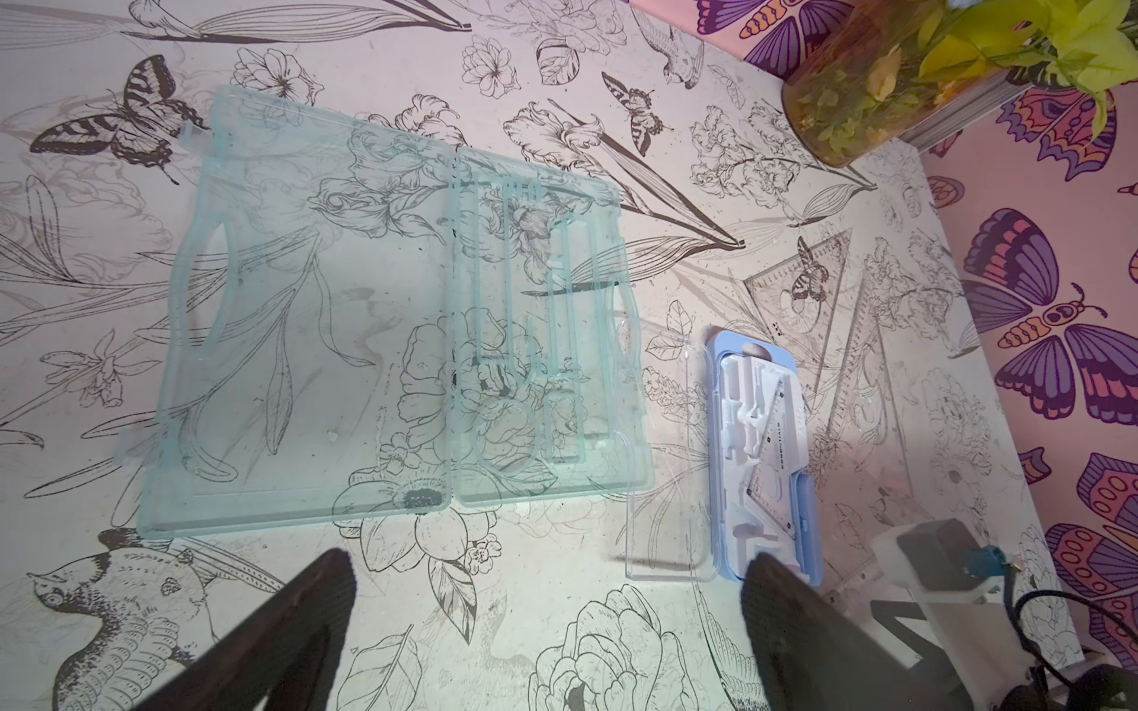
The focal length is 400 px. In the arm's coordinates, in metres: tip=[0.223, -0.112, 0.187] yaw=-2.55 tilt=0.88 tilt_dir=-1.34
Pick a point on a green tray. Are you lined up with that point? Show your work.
Green tray: pixel (307, 339)
Spot straight below the gripper: (439, 529)
Gap right in the image: about -0.090 m
Gap up in the image: about 0.105 m
Image right, in the arm's axes = (cos(yaw), sin(yaw)) = (cos(-2.55), sin(-2.55)) = (-0.830, -0.558)
Image up, in the arm's axes = (-sin(yaw), cos(yaw)) = (0.558, -0.830)
Move = gap right * image right + gap up * image up = -0.090 * (-0.830, -0.558) + 0.105 * (0.558, -0.830) = (0.133, -0.037) m
Goal = tip + move = (0.223, -0.112) + (0.133, -0.037) = (0.356, -0.149) m
Length of the move = sqrt(0.133^2 + (-0.037)^2) = 0.138 m
Lined up (within 0.02 m)? 0.138 >= 0.02, so no
